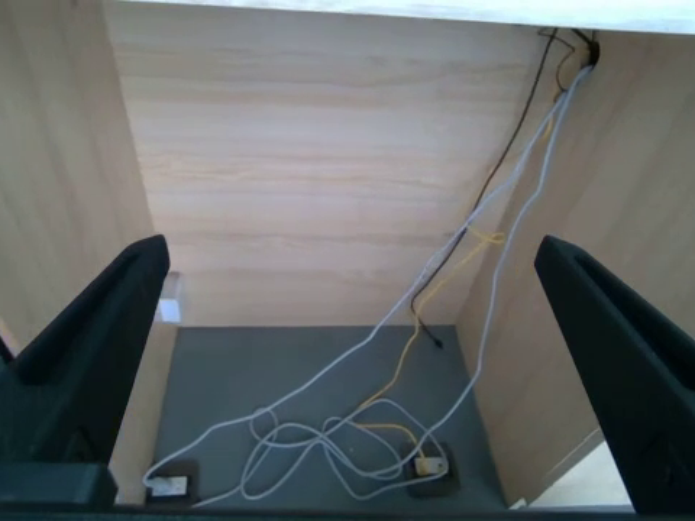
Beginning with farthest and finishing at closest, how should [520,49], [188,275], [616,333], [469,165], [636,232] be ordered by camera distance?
[188,275] → [469,165] → [520,49] → [636,232] → [616,333]

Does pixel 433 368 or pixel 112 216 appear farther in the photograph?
pixel 433 368

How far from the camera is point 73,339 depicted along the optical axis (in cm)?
9.1

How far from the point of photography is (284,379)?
1124 millimetres

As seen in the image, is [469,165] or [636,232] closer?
[636,232]

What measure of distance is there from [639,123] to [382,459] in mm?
771

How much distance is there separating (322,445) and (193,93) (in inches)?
29.09

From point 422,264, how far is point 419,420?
35.0 cm

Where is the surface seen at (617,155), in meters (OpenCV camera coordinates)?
(0.386, -0.149, 0.732)

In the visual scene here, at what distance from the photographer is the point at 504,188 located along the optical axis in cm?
98.3

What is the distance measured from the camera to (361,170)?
0.923 m

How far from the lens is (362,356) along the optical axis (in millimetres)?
1184

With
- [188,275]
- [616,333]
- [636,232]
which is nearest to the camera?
[616,333]

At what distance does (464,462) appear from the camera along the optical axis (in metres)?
1.063

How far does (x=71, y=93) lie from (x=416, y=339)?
2.992 feet

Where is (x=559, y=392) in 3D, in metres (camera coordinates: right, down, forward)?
(0.361, 0.228, 0.856)

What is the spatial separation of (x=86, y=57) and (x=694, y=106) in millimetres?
758

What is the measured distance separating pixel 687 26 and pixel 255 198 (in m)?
0.739

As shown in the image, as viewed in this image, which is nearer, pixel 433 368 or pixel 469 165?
pixel 469 165

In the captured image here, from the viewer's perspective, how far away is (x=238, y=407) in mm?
1069

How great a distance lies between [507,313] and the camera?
3.359 feet

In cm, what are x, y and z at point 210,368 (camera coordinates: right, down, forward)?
(-31.8, 25.4, 112.2)

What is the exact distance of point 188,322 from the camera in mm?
1171
